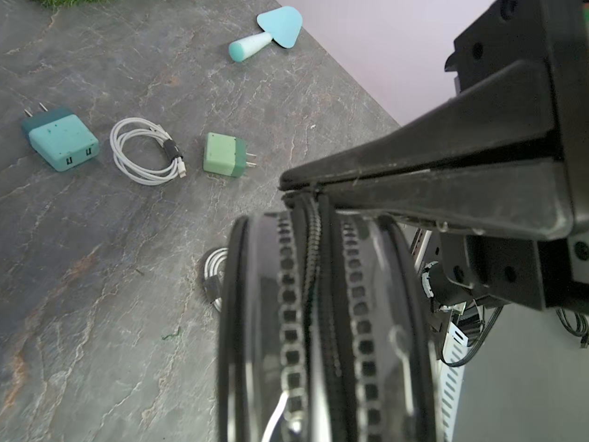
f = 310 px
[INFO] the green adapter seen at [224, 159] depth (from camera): 378 millimeters
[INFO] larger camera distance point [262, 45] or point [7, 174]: Point [262, 45]
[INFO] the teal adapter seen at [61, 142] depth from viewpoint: 312 millimeters
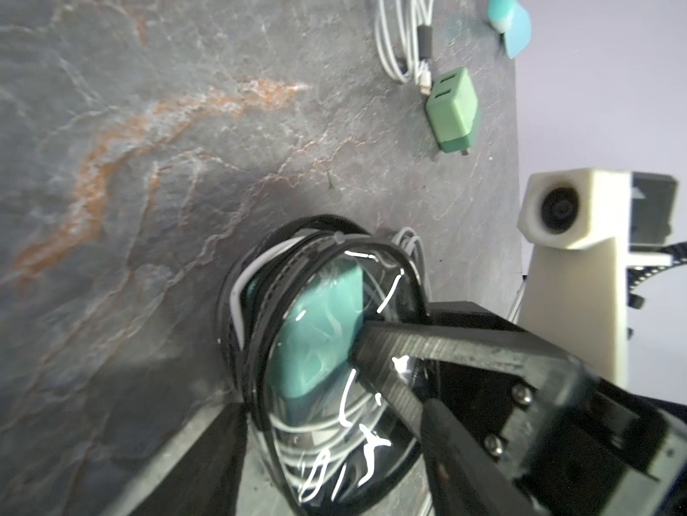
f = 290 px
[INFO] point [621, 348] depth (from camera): 99 millimeters
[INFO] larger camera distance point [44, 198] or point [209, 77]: Point [209, 77]
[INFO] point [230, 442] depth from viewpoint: 81 millimeters
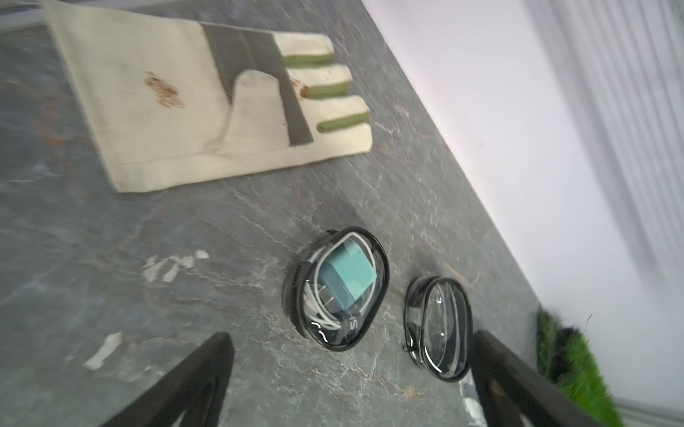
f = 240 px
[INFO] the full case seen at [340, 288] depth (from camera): 204 millimeters
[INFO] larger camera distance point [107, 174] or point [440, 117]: Point [440, 117]
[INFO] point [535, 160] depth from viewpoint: 435 millimeters
